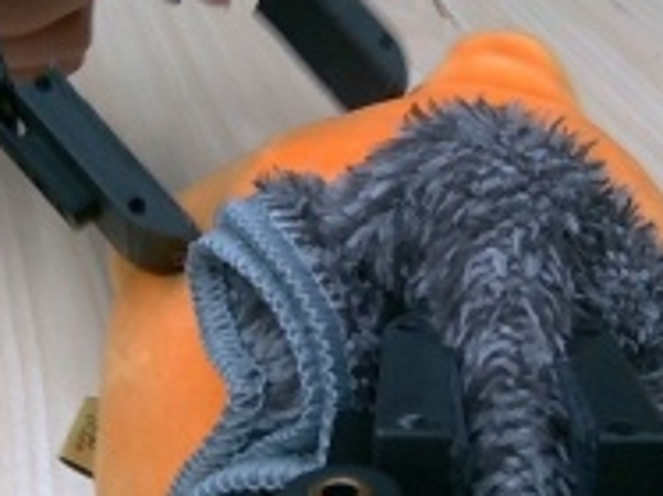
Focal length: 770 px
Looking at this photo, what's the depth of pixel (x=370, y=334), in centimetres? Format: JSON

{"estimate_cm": 10.2}

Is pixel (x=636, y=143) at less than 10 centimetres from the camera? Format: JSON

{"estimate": false}

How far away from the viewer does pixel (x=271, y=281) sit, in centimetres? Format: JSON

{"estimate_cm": 10.6}

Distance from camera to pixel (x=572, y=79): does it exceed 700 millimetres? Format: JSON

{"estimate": false}

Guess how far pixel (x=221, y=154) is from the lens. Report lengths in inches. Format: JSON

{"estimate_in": 11.6}

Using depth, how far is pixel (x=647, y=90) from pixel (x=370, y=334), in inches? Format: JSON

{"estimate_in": 10.0}

